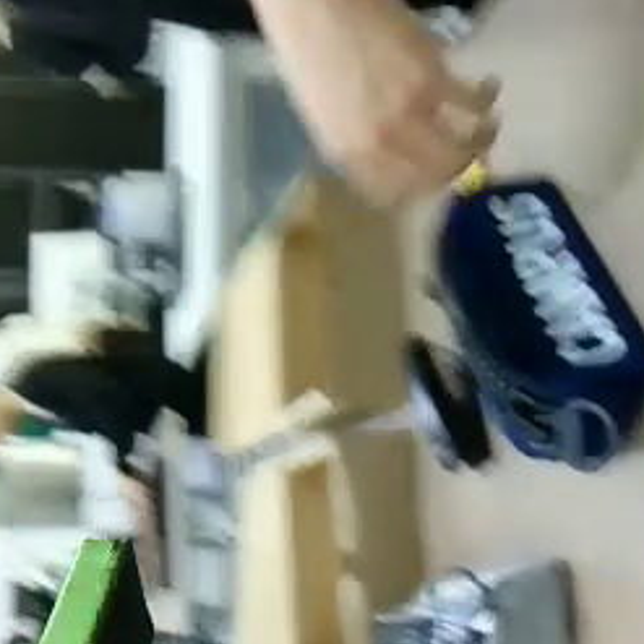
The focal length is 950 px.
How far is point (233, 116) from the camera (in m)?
2.197
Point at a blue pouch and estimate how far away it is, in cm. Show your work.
Location: (551, 340)
Endpoints: (469, 367), (616, 282)
Size in pixels = √((616 - 469)² + (367 - 282)²) = 170 px
True size ≈ 10.7 cm
Distance = focal length × true size / size in pixels = 950 × 10.7 / 170 = 59.8 cm
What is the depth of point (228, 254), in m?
2.080
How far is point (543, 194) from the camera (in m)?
0.631
